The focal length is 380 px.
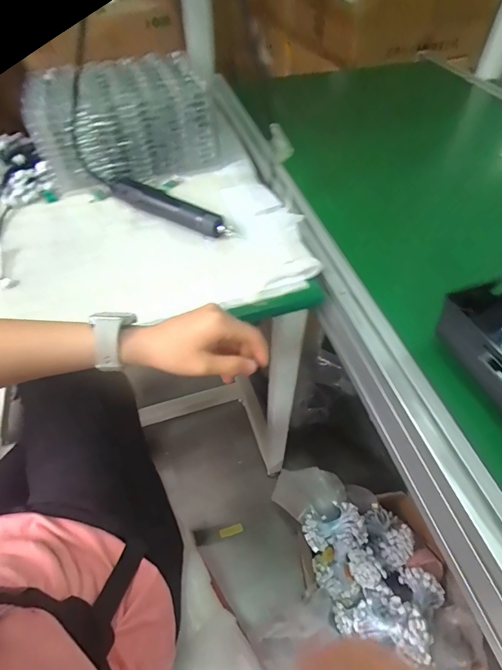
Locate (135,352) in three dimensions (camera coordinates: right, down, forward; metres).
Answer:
(-0.110, 0.017, 0.359)

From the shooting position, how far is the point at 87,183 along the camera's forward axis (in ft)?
2.128

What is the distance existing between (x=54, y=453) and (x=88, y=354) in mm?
262

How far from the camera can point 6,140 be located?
79.7 centimetres

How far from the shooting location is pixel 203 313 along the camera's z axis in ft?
1.225

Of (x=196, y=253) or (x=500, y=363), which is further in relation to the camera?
(x=196, y=253)

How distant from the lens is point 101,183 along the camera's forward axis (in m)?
0.620

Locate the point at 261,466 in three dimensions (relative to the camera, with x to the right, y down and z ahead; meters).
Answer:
(0.029, 0.387, 1.113)

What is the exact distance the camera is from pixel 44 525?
449mm

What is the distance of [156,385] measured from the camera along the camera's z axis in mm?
1029

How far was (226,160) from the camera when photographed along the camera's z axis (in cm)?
69.2

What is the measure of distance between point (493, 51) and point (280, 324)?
3.134 ft

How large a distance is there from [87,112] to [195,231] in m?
0.255

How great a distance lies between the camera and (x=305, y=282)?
0.500m

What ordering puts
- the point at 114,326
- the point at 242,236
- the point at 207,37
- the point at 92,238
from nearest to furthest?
the point at 114,326
the point at 242,236
the point at 92,238
the point at 207,37

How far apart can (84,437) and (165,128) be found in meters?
0.494

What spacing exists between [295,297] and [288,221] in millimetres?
150

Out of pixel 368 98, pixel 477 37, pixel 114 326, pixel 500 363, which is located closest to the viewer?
pixel 114 326

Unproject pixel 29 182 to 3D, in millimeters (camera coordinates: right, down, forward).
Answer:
(-384, -264, 656)

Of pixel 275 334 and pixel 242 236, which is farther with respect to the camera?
pixel 275 334

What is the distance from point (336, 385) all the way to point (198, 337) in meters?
0.889

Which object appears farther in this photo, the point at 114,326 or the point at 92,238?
the point at 92,238

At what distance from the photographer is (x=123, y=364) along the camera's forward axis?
0.365m
